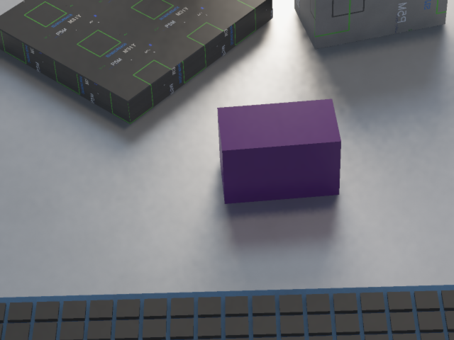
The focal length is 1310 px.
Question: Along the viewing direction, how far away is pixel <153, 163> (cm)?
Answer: 105.1

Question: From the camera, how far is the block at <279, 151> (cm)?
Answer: 98.1

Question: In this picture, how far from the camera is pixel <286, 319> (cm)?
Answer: 90.7

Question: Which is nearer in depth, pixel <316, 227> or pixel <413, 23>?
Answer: pixel <316, 227>

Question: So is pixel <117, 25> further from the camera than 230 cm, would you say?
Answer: no

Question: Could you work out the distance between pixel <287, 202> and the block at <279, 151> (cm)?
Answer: 5.2

